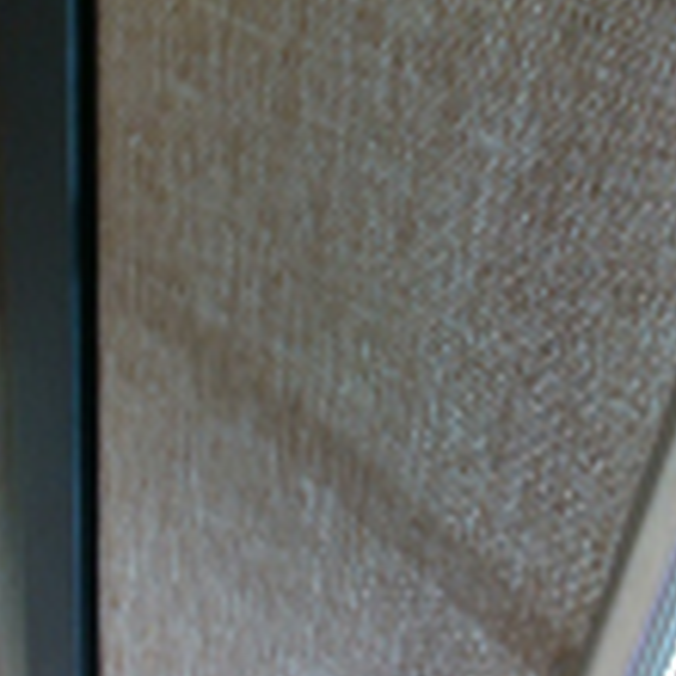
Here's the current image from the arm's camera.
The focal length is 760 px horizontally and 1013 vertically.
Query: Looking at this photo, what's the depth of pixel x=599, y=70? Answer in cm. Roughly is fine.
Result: Approx. 11 cm.
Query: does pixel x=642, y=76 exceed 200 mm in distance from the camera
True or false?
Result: False.
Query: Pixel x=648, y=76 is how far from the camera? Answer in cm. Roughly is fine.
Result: Approx. 10 cm.
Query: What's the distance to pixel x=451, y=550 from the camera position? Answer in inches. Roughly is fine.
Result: Approx. 6 in.
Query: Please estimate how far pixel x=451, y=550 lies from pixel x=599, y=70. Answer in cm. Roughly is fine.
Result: Approx. 7 cm.
